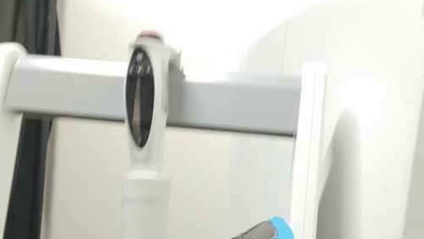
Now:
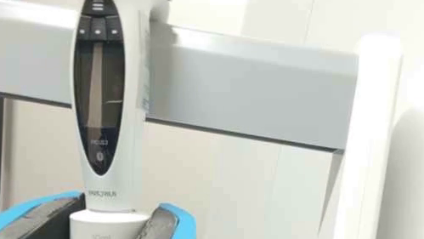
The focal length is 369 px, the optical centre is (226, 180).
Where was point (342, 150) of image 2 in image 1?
[295, 134]
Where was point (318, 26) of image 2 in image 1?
[288, 67]
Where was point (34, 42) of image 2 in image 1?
[98, 85]
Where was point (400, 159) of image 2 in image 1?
[343, 143]
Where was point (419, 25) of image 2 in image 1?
[344, 56]
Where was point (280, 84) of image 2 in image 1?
[252, 96]
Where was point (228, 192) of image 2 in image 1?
[236, 204]
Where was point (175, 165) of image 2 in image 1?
[194, 204]
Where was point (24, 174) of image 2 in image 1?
[61, 224]
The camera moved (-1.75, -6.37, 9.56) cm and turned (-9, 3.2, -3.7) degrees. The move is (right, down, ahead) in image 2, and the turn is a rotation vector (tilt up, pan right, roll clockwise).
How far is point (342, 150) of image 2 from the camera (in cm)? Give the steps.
In image 1: (295, 134)
Lens distortion: small
With the camera's turn undone = (295, 134) rotated by (9, -3.2, 3.7) degrees = (280, 78)
Parallax in y = 78 − 150 = -72 px
Pixels from centre = 78 − 180 = -102 px
Depth = (focal length × move down − pixels from centre × move ahead) ÷ parallax = (369 × (-6.37) − (-102) × 9.56) ÷ (-72) = (-2350.53 − (-975.12)) ÷ (-72) = -1375.41 ÷ (-72) = 19.1 cm
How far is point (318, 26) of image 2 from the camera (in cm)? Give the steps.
In image 1: (288, 67)
Lens distortion: small
With the camera's turn undone = (288, 67) rotated by (9, -3.2, 3.7) degrees = (280, 5)
Parallax in x = 280 − 318 = -38 px
Pixels from centre = 280 − 226 = 54 px
Depth = (focal length × move right − pixels from centre × move ahead) ÷ parallax = (369 × (-1.75) − 54 × 9.56) ÷ (-38) = (-645.75 − 516.24) ÷ (-38) = -1161.99 ÷ (-38) = 30.6 cm
